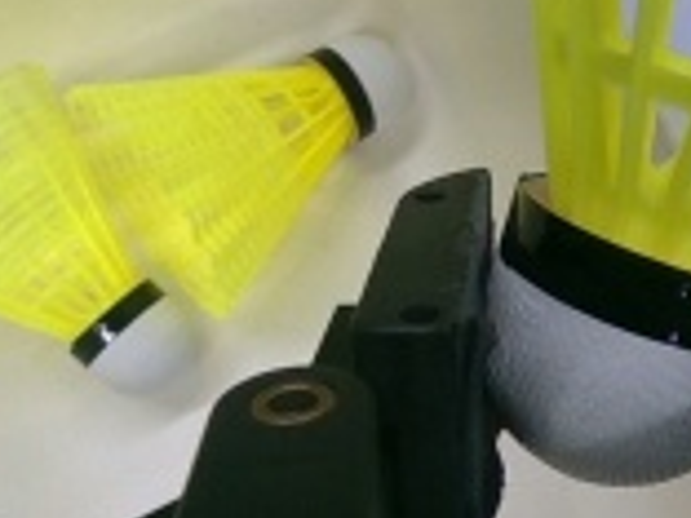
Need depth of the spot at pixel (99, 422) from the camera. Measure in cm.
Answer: around 27.4 cm
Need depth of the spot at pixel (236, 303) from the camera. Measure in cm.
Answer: around 27.2 cm
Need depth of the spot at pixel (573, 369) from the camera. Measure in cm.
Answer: around 8.9 cm
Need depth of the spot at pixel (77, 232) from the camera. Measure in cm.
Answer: around 24.6 cm
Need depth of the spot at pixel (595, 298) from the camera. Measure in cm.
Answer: around 8.7 cm
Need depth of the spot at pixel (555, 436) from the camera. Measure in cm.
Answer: around 9.2 cm
